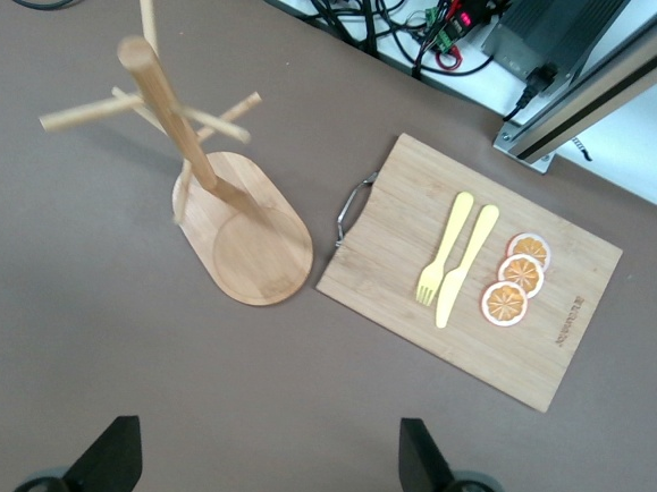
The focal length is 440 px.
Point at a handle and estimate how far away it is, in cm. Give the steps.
Pixel: (464, 201)
Opposite edges: (438, 261), (467, 193)
Apparent size = sqrt((467 - 438)^2 + (261 - 193)^2) = 74 px
Actual size ≈ 9.7 cm
Distance from the camera = focal length * actual size / apparent size = 440 * 9.7 / 74 = 57.7 cm
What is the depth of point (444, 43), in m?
0.60
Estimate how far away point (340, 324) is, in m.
0.57
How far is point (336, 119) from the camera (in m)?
0.60
